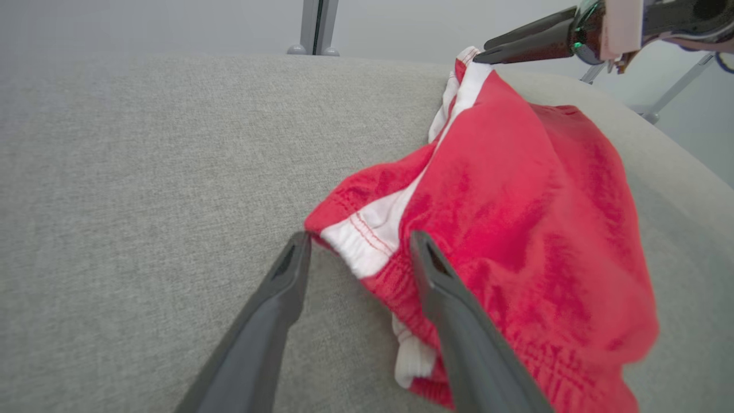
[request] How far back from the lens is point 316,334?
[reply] 0.111 metres.
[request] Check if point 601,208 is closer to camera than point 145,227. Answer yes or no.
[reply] No.
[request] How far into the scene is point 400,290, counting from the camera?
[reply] 0.112 metres.
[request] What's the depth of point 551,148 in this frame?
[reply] 0.202 metres.
